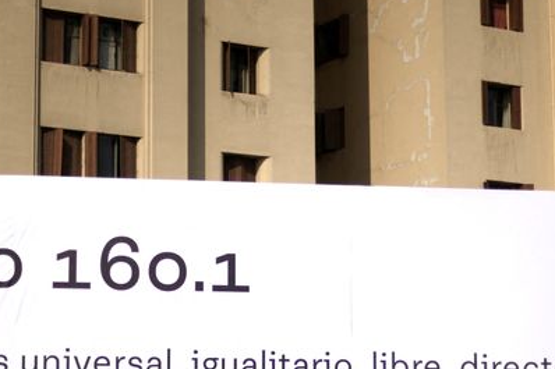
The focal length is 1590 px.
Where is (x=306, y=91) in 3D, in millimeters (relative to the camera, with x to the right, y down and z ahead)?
(557, -1820, 31100)

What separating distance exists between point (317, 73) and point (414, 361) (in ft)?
78.9

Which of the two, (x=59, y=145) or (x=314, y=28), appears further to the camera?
(x=314, y=28)

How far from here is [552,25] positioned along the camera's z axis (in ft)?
111

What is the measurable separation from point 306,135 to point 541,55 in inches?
241

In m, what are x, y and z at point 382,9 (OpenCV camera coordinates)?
(2.25, -3.75, 34.13)

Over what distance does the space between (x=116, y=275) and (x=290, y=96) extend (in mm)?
19110

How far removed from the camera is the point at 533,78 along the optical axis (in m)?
33.6

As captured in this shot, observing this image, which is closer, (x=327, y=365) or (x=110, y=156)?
(x=327, y=365)

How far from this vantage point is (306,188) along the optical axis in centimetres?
1237

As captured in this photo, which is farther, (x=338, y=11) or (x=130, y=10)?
(x=338, y=11)

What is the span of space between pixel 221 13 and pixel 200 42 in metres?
0.76

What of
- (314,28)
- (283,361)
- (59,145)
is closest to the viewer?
(283,361)

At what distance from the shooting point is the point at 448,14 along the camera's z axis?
3246 cm

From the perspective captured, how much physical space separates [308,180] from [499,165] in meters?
4.51

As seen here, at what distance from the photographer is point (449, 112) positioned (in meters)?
32.2

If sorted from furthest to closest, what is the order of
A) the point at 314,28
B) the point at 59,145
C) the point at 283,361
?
the point at 314,28
the point at 59,145
the point at 283,361

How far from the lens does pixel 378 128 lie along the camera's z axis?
3378 centimetres

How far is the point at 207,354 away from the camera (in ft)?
39.3

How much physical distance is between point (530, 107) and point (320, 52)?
5206mm

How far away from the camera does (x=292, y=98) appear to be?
30969 mm

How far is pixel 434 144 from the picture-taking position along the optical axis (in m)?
32.1

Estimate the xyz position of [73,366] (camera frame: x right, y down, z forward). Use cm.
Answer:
(-153, 137, 1186)
